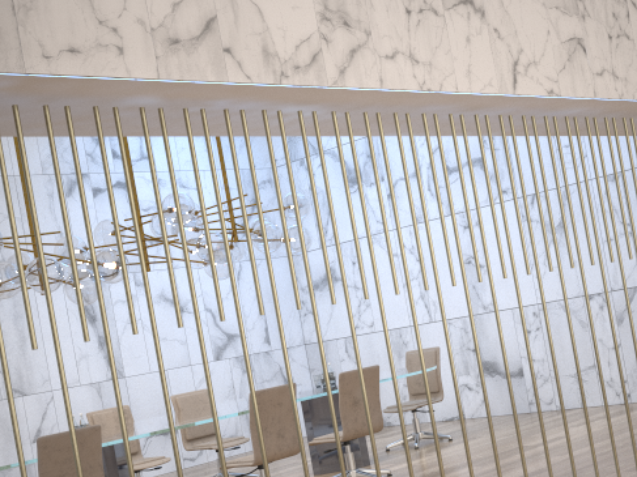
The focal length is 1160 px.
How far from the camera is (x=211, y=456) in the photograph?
1467cm

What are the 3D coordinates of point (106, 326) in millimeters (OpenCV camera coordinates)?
(-878, 367, 4861)

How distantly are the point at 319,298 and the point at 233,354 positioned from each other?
1474mm

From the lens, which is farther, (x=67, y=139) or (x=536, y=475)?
(x=67, y=139)

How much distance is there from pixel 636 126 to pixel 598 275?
156 inches

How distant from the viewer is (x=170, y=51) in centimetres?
503

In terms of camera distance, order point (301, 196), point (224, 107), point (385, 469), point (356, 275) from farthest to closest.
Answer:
point (356, 275) → point (301, 196) → point (385, 469) → point (224, 107)

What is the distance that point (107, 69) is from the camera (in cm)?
479

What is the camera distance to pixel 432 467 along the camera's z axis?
33.4ft

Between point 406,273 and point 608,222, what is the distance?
272 inches

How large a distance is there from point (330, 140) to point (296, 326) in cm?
262

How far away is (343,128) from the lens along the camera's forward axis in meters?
6.88

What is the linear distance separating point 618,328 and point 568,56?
6012 mm

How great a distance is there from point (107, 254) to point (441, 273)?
19.4ft

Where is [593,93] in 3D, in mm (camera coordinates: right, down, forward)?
(1734, -914, 7312)

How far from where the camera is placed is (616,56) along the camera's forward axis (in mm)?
7590

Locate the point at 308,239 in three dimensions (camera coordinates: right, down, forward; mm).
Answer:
(-92, 16, 10602)

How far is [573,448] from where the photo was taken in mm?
9670

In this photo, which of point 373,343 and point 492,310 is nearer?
point 492,310

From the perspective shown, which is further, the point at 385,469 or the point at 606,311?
the point at 606,311

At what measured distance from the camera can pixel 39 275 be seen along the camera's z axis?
880cm

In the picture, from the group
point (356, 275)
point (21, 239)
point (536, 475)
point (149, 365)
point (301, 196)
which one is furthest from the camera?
point (356, 275)

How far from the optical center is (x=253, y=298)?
15.6 metres
